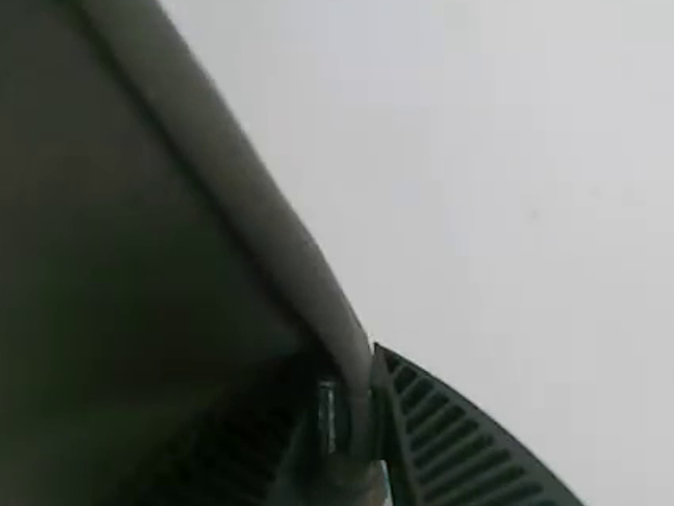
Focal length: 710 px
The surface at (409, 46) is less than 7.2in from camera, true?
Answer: No
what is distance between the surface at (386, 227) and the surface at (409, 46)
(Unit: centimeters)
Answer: 7.5cm
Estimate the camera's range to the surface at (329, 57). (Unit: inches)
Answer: 11.5in
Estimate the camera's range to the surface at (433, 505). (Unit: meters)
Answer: 0.090m
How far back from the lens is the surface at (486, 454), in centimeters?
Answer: 9.7cm
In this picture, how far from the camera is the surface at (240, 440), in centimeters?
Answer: 10.3cm
